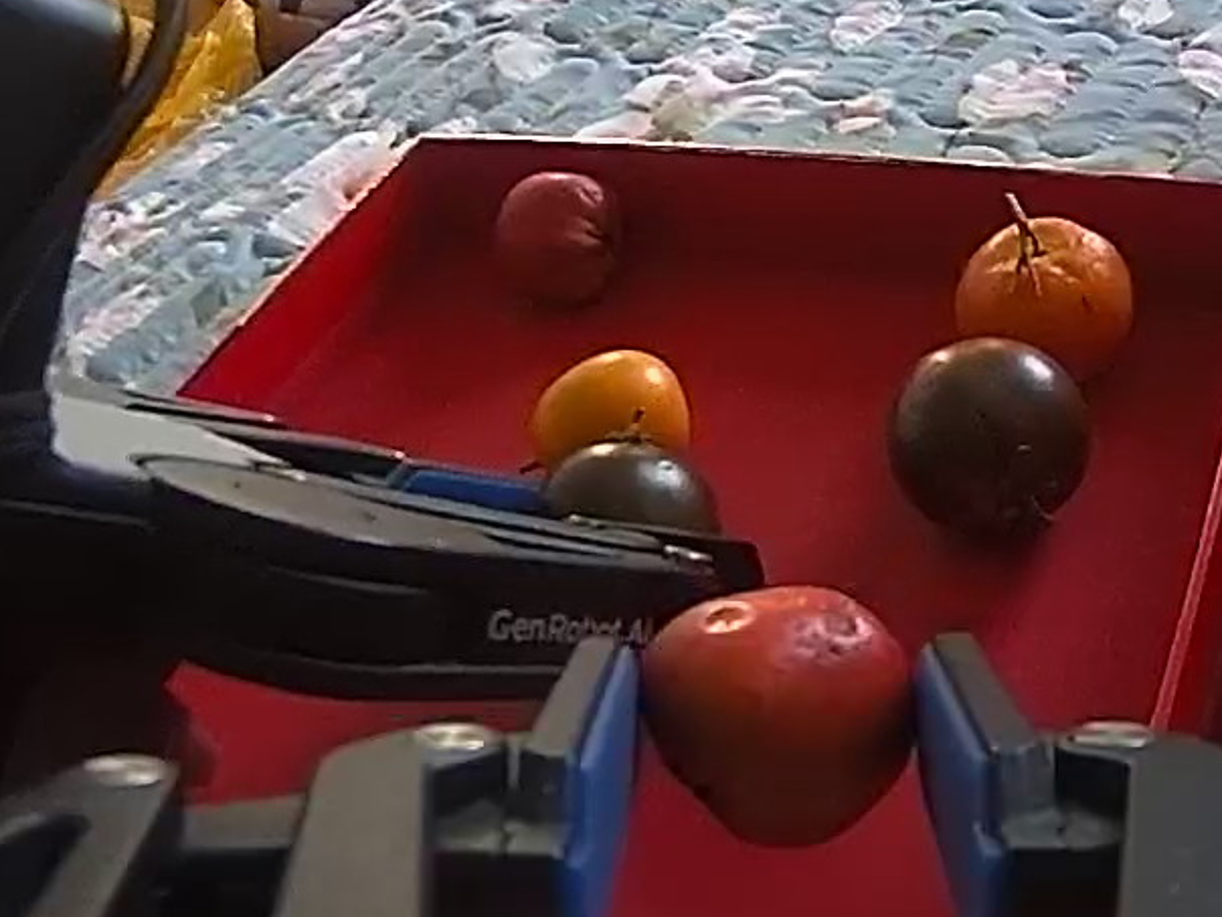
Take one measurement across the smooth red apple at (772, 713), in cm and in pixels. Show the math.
Physical span ≈ 2.5 cm
Edges: (691, 795), (873, 613)
Span in pixels = √((873 - 691)² + (795 - 613)²) = 257 px
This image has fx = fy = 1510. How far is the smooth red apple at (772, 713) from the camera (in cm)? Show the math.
Distance = focal length × physical span / span in pixels = 1510 × 2.5 / 257 = 14.7 cm
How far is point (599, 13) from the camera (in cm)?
53.5
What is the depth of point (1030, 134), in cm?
42.5
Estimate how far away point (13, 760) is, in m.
0.172
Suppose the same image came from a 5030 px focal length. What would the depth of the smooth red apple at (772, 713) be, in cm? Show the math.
Distance = focal length × physical span / span in pixels = 5030 × 2.5 / 257 = 48.9 cm
